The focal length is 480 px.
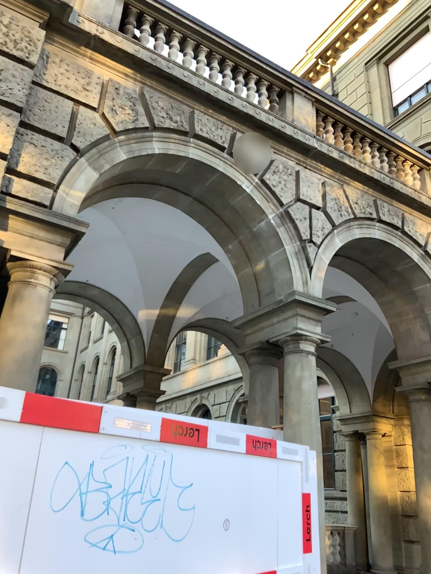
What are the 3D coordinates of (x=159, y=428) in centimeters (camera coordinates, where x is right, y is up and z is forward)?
(-36, -95, 308)

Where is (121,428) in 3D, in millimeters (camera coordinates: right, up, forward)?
(-554, -874, 2832)

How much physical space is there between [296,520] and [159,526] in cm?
183

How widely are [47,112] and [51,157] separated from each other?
45 centimetres

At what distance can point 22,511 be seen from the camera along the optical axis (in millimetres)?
2285

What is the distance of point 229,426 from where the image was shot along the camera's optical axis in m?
3.80

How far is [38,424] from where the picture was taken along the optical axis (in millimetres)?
2422

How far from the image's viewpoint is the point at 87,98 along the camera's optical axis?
15.6 feet

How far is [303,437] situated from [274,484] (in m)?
0.98

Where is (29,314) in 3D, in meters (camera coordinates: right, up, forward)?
(-1.51, -0.27, 3.88)

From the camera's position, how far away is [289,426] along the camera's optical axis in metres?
4.99

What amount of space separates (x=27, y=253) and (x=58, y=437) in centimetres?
193

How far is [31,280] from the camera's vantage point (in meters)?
3.95

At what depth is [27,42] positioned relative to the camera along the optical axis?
433 cm

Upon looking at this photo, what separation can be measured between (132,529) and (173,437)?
2.04ft

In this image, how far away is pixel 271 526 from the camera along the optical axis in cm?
392

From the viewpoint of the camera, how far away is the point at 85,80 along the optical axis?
482 centimetres
